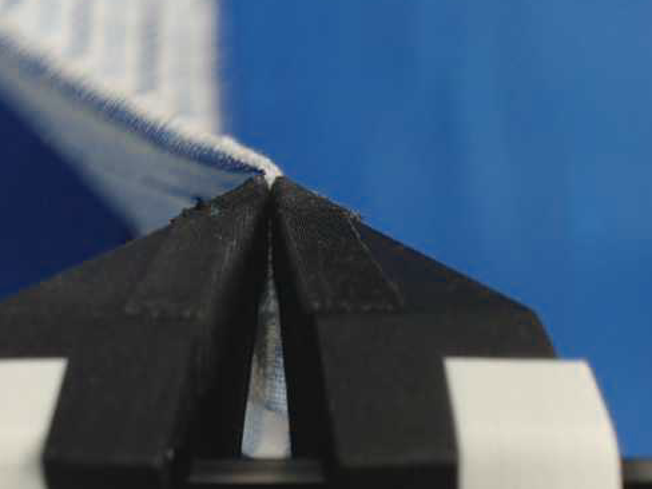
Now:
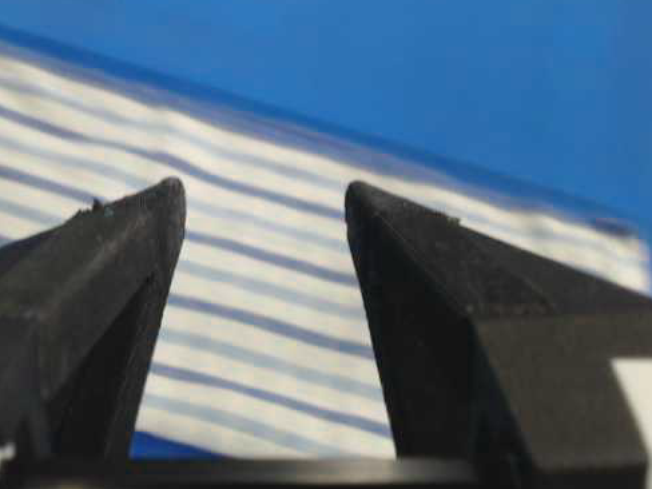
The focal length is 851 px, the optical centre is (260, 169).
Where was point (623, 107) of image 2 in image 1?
out of view
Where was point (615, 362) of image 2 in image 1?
on the gripper
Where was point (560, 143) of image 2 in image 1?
out of view
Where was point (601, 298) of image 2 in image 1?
on the gripper
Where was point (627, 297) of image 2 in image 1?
on the gripper
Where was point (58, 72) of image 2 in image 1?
out of view
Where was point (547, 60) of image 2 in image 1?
out of view
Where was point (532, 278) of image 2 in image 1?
on the gripper
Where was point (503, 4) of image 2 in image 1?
out of view
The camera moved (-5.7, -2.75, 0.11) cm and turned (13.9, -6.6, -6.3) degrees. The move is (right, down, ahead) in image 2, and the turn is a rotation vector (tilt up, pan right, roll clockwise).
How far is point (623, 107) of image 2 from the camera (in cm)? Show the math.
Match in image 1: out of view, so can't triangulate
Depth ≈ 39.7 cm
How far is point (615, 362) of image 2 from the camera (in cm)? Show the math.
Match in image 1: it moves with the camera, so can't triangulate
Depth ≈ 7.5 cm
